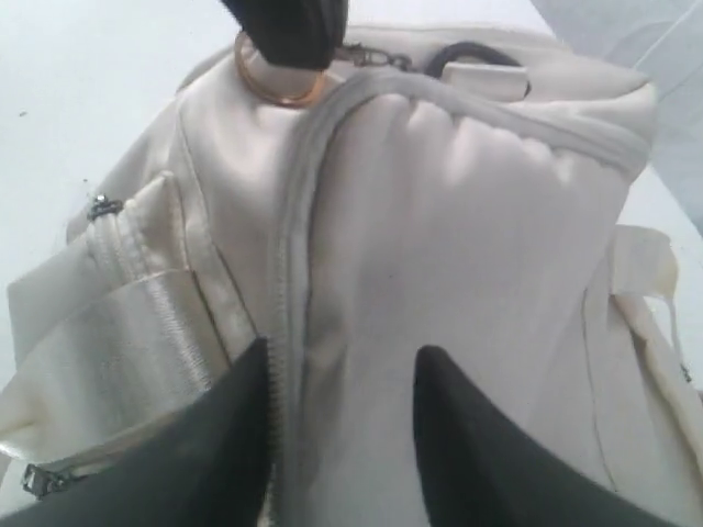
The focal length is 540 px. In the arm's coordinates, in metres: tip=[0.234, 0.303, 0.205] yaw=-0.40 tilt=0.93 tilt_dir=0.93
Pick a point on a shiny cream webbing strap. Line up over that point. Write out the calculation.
Shiny cream webbing strap: at (130, 359)
Where the gripper would land: (224, 486)
Error right in the picture ≈ -0.048 m
Error up in the picture ≈ 0.014 m
Picture right, in the arm's axes = (cos(yaw), sin(yaw)) = (cos(-0.40), sin(-0.40)) = (0.921, -0.389)
Picture up, in the arm's axes = (-sin(yaw), cos(yaw)) = (0.389, 0.921)
Move = error right × picture right + error up × picture up = -0.048 × (0.921, -0.389) + 0.014 × (0.389, 0.921) = (-0.039, 0.032) m
New position = tip + move = (0.234, 0.303) + (-0.039, 0.032) = (0.195, 0.335) m
Length of the move = √((-0.039)² + 0.032²) = 0.050 m
Lined up before moving (within 0.02 m)? 0.050 ≥ 0.02, so no
